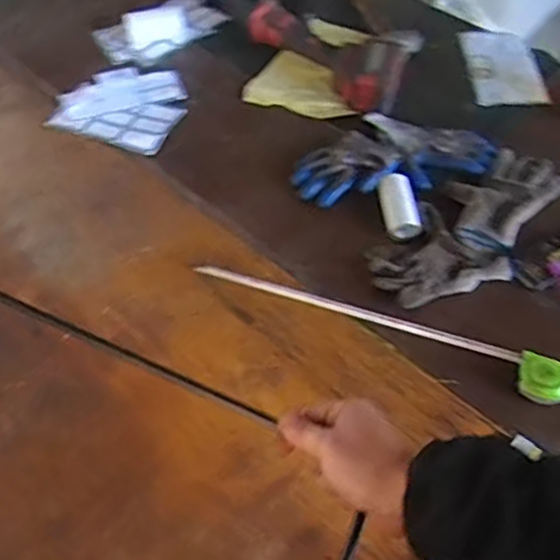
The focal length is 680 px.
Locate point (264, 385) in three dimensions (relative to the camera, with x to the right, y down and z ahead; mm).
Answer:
(-20, 134, 871)

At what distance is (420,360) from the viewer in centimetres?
88.3

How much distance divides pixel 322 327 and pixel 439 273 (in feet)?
0.601

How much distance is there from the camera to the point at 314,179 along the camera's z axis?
1.043 m

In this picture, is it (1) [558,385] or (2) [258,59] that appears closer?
(1) [558,385]

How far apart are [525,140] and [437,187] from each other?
8.57 inches

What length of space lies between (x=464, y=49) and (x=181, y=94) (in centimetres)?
53.5

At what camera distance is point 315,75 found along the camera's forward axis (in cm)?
117.1

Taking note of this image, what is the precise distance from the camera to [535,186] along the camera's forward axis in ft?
3.349

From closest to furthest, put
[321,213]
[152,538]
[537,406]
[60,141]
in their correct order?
[152,538] → [537,406] → [321,213] → [60,141]

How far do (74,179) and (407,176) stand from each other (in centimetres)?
51.3

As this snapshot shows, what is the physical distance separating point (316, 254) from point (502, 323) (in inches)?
10.49

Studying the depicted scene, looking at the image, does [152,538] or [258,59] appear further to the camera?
[258,59]

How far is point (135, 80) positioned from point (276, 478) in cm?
75.4

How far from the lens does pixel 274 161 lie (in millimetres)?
1090

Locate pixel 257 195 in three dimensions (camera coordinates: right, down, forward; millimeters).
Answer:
(-35, -128, 1036)

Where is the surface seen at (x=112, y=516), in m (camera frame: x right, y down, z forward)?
(-0.191, 0.270, 0.785)

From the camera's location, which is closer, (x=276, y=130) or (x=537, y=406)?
(x=537, y=406)

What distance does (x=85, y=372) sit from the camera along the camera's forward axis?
0.883 m

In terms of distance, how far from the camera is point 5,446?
2.725ft

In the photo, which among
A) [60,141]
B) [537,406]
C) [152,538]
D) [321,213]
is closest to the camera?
[152,538]

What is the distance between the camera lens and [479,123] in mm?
1176

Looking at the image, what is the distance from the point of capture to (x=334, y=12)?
52.90 inches
